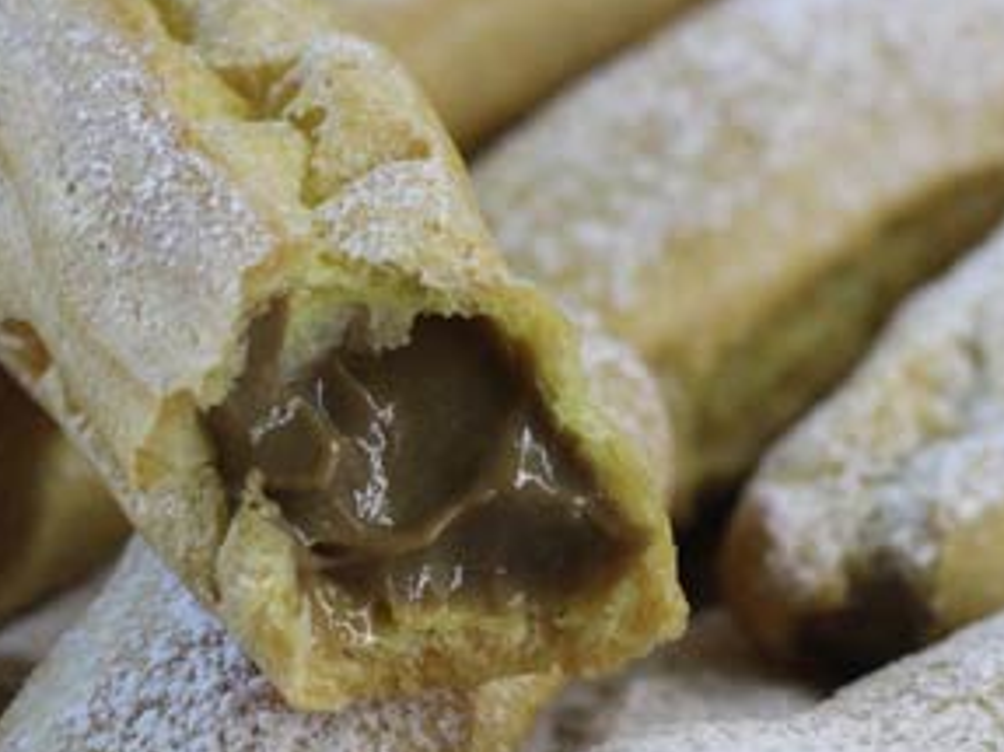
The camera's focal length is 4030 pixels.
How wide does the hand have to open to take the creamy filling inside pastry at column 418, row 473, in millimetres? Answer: 31
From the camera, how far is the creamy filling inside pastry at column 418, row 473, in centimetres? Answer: 29.1
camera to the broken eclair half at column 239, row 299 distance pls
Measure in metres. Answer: 0.282
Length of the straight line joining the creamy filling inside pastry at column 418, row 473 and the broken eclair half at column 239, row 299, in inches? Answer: 0.8
